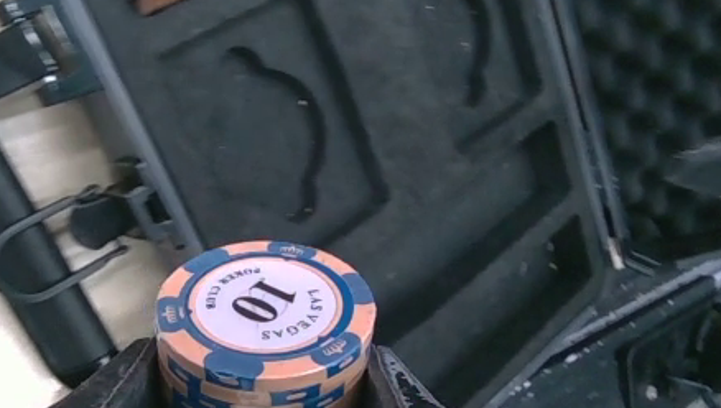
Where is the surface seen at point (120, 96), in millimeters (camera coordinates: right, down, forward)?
(-76, -34, 221)

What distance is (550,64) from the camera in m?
0.348

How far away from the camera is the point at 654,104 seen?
0.379 meters

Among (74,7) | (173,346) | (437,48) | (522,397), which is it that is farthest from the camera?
(522,397)

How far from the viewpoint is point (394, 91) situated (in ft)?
0.943

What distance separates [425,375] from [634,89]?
181mm

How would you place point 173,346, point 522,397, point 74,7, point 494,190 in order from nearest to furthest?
1. point 173,346
2. point 74,7
3. point 494,190
4. point 522,397

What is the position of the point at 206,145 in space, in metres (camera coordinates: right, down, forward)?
(-0.056, -0.021, 0.254)

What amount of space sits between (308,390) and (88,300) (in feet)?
0.524

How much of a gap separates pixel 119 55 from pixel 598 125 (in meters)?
0.243

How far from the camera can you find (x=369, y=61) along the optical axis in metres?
0.280

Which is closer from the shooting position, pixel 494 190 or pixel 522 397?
pixel 494 190

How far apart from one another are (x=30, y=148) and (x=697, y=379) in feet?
1.569

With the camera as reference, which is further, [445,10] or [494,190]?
[494,190]

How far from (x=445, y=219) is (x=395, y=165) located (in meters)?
0.059

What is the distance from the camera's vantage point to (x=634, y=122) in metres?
0.382

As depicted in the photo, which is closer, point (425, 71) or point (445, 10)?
point (425, 71)

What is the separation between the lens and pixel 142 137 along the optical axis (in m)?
0.225

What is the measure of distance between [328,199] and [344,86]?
0.045 meters

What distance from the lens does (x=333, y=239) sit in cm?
28.0

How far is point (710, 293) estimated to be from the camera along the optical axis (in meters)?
0.544

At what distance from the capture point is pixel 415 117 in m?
0.296

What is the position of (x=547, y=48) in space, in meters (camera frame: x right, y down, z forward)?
(0.087, -0.073, 0.347)
